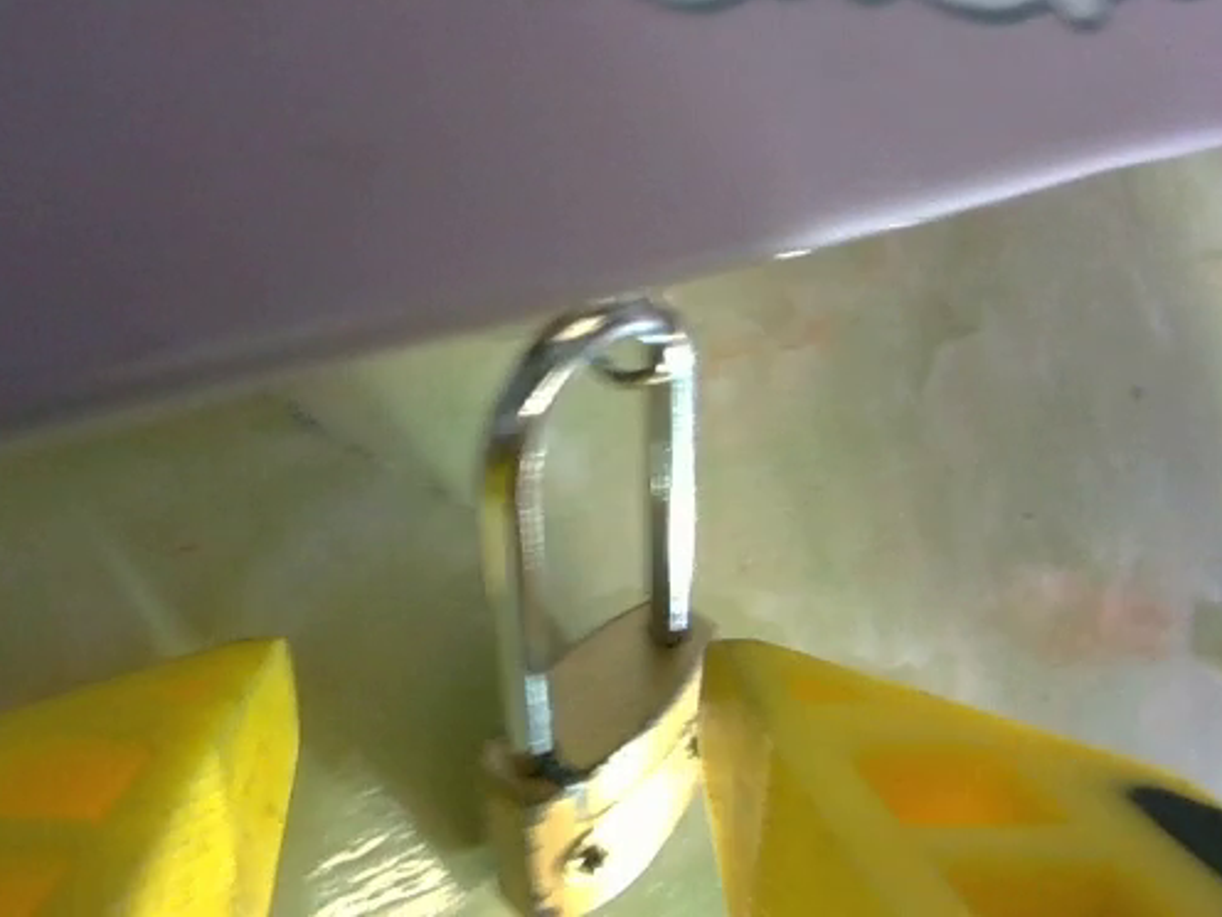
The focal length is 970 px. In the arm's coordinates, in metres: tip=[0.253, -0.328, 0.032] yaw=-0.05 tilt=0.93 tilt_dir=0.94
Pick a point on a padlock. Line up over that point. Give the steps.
Padlock: at (597, 782)
Where the gripper would land: (406, 615)
Error right in the picture ≈ 0.008 m
Error up in the picture ≈ -0.015 m
Picture right, in the arm's axes = (cos(yaw), sin(yaw)) = (cos(-0.05), sin(-0.05)) = (0.999, -0.050)
Picture up, in the arm's axes = (-sin(yaw), cos(yaw)) = (0.050, 0.999)
Move = error right × picture right + error up × picture up = 0.008 × (0.999, -0.050) + (-0.015) × (0.050, 0.999) = (0.007, -0.015) m
Goal = tip + move = (0.253, -0.328) + (0.007, -0.015) = (0.260, -0.343) m
Distance to move = √(0.007² + (-0.015)²) = 0.017 m
Lined up before moving (within 0.02 m)? 0.017 < 0.02, so yes
